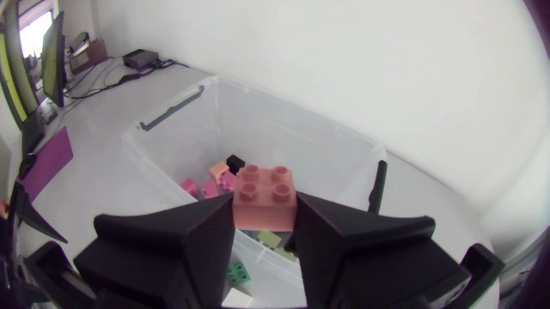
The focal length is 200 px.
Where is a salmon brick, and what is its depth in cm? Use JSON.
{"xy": [265, 193], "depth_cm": 9.5}
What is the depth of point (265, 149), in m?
0.326
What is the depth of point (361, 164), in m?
0.234
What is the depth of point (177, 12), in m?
0.590
